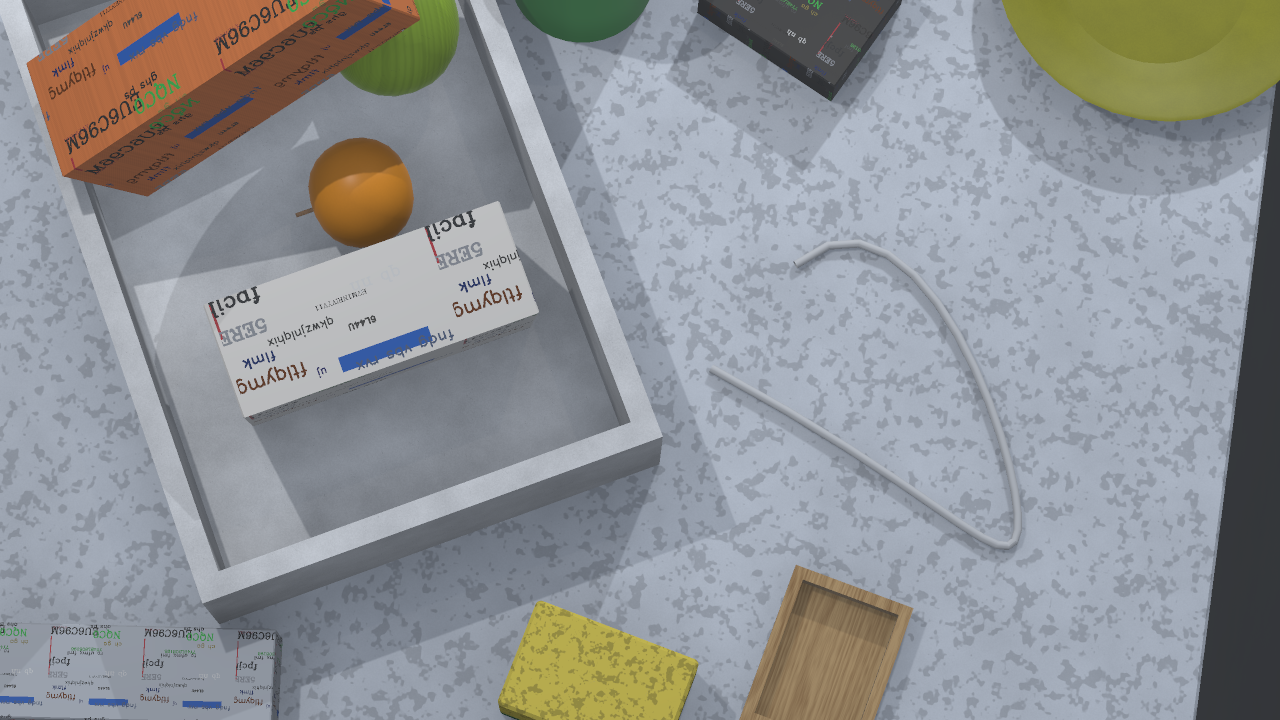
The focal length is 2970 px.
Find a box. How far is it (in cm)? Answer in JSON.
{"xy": [372, 314], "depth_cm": 157.6}
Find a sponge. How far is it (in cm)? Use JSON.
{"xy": [592, 672], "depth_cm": 159.9}
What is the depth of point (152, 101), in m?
1.559
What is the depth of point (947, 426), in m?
1.675
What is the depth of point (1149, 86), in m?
1.713
